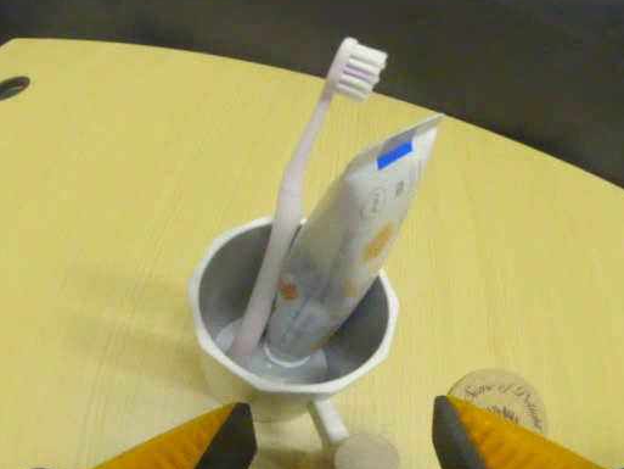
Between the spot at pixel (195, 235) and the spot at pixel (421, 84), which is at greater depth? Farther: the spot at pixel (421, 84)
Between the spot at pixel (500, 83) and the spot at pixel (164, 267), which is at greater depth? Farther: the spot at pixel (500, 83)
Calculate the distance from the spot at pixel (456, 191) to the spot at pixel (195, 235). (in centimeters) Approximately 25.3 cm.
How far does the spot at pixel (456, 191) lie from the point of view of this shot? (in centimeters) About 36.8 cm from the camera.
What's the spatial distance between the spot at pixel (500, 83) and the spot at pixel (427, 201)? (in centimeters) Approximately 23.0 cm.
What's the z-distance of the spot at pixel (529, 55) from the camera? (in centimeters) It's 37.1 cm away.
